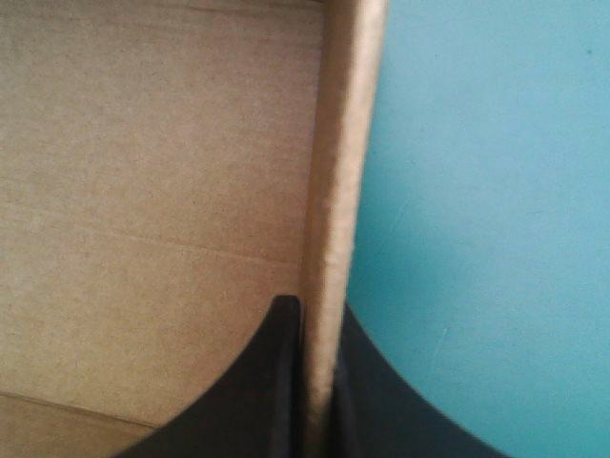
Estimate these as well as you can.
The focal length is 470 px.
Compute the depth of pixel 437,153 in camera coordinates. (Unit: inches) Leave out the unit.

7.6

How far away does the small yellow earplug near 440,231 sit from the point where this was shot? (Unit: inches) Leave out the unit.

small yellow earplug not visible

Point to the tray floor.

152,172

